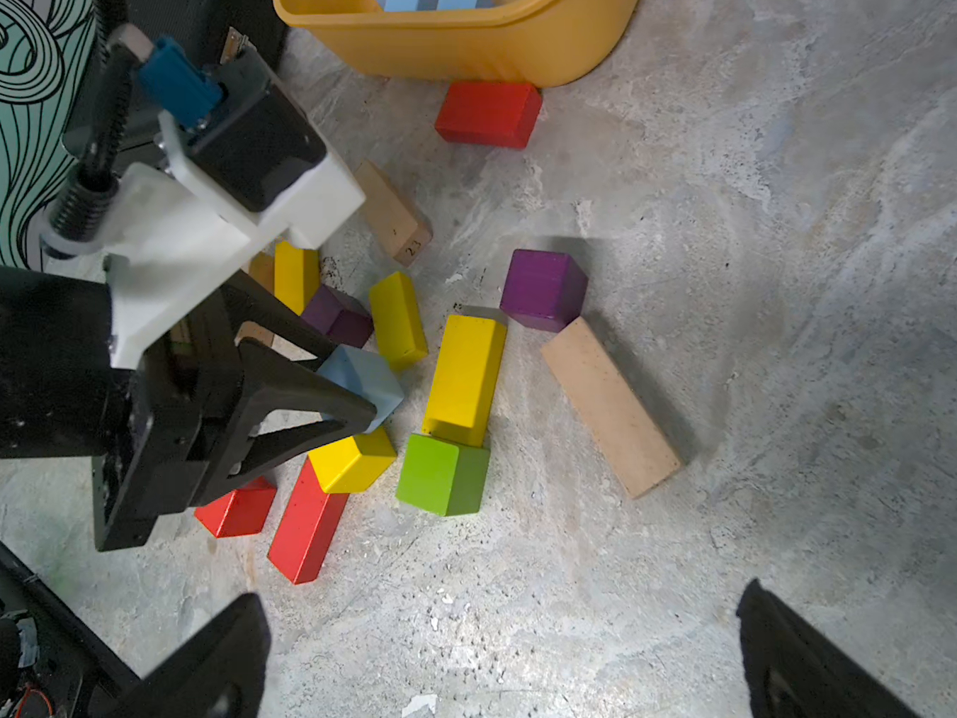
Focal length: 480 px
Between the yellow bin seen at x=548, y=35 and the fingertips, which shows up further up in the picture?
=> The yellow bin seen at x=548, y=35.
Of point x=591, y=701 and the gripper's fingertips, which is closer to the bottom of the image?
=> Point x=591, y=701.
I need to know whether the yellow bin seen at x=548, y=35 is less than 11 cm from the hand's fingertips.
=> No.
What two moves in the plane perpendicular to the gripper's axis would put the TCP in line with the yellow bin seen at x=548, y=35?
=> Right by 2.5 cm, then up by 11.0 cm.
